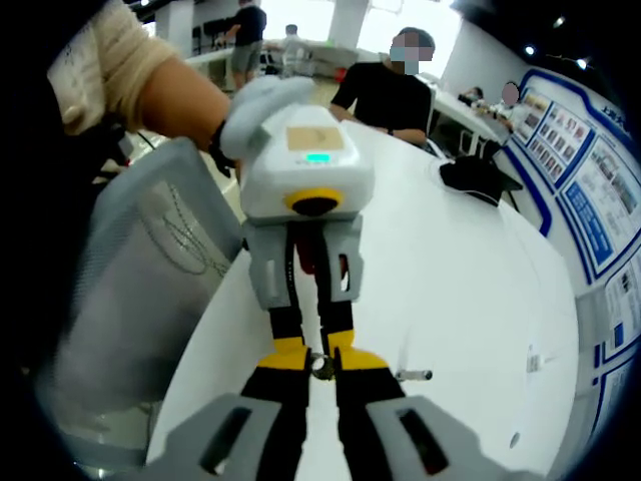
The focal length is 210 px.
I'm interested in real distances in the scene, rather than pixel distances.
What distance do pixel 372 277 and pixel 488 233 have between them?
346 millimetres

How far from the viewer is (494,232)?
0.394 metres

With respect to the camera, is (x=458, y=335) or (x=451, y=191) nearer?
(x=458, y=335)

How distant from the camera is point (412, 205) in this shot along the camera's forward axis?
0.371 meters

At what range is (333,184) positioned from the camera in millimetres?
98

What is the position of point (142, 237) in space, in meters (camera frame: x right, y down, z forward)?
(-0.212, -0.011, 0.179)

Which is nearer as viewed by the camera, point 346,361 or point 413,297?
point 346,361

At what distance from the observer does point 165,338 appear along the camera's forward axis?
0.201 meters

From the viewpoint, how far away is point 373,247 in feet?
0.995

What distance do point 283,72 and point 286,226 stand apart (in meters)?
4.072

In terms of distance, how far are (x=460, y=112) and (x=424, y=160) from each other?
4.793 ft

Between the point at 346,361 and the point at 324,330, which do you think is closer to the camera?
the point at 346,361

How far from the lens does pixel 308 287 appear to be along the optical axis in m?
0.254

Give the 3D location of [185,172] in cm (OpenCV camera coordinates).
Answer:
(-14.5, -7.8, 17.7)

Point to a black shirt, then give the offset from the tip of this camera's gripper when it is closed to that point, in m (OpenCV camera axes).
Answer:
[386, 95], offset (0.295, -0.792, 0.666)

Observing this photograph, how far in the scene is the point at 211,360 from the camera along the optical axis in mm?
185

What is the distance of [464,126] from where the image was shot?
156.5 centimetres

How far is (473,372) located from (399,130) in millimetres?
986
